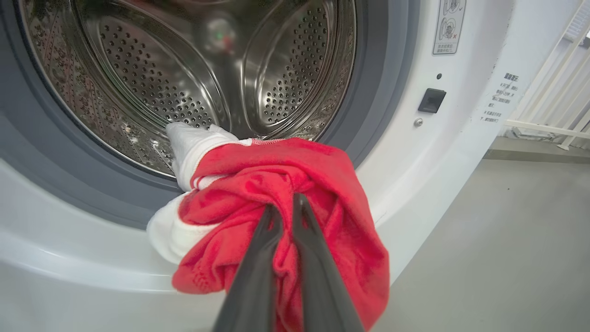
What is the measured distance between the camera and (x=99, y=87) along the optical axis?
422mm

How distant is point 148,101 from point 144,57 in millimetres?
88

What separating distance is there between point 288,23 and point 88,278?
50.9cm

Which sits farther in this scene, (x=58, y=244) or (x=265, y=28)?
(x=265, y=28)

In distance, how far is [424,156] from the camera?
0.831 ft

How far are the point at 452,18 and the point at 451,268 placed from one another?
0.717m

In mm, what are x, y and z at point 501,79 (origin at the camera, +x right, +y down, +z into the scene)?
(189, -92, 200)

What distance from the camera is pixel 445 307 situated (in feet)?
1.825

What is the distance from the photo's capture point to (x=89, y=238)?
0.216m

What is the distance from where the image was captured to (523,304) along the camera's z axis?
1.956ft

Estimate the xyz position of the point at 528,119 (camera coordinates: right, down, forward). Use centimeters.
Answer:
(176.7, -45.2, 164.4)

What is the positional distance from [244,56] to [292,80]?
0.375 ft

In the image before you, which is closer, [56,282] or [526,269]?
[56,282]

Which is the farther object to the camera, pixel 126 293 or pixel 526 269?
pixel 526 269

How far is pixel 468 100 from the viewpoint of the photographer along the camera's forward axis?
0.700 feet

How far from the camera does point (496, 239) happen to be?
80.9cm

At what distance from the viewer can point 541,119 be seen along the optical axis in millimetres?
1661

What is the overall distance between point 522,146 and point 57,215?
2389 mm

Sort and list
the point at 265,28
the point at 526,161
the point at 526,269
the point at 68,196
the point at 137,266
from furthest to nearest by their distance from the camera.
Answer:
the point at 526,161
the point at 526,269
the point at 265,28
the point at 137,266
the point at 68,196

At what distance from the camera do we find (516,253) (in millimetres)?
764

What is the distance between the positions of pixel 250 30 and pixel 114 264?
45.4 cm

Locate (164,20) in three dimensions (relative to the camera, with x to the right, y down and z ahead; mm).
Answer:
(-249, -299, 407)

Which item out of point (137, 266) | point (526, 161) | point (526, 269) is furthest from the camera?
point (526, 161)
